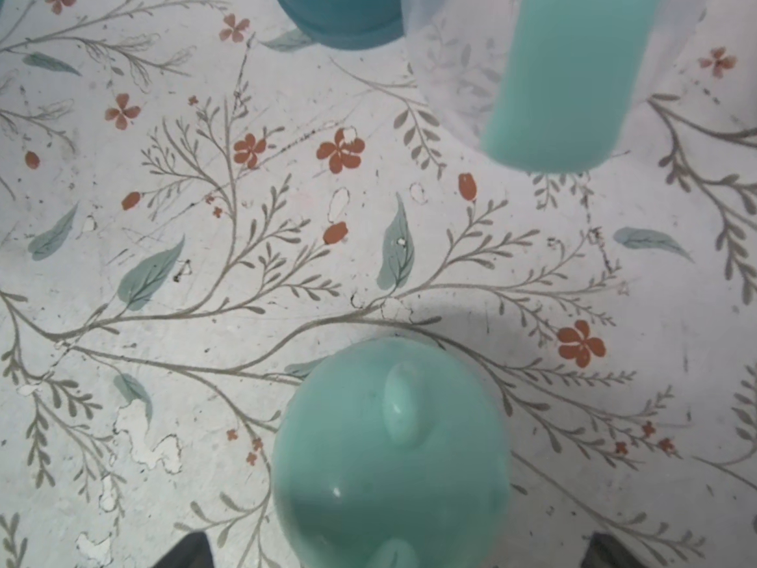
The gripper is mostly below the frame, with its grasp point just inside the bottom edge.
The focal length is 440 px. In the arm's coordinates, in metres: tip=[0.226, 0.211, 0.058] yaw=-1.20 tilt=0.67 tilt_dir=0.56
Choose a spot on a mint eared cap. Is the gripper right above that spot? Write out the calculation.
Mint eared cap: pixel (389, 466)
Where the gripper would land: (401, 562)
Gap right in the image ≈ -0.002 m
Gap up in the image ≈ 0.020 m
Image right, in the arm's axes = (cos(yaw), sin(yaw)) = (cos(-1.20), sin(-1.20)) = (0.362, -0.932)
Image up, in the arm's axes = (-sin(yaw), cos(yaw)) = (0.932, 0.362)
Move = gap right × image right + gap up × image up = -0.002 × (0.362, -0.932) + 0.020 × (0.932, 0.362) = (0.018, 0.009) m
Target = tip + move = (0.226, 0.211) + (0.018, 0.009) = (0.244, 0.220) m
Distance to move = √(0.018² + 0.009²) = 0.02012 m
Lined up (within 0.02 m)? 0.02012 ≥ 0.02, so no
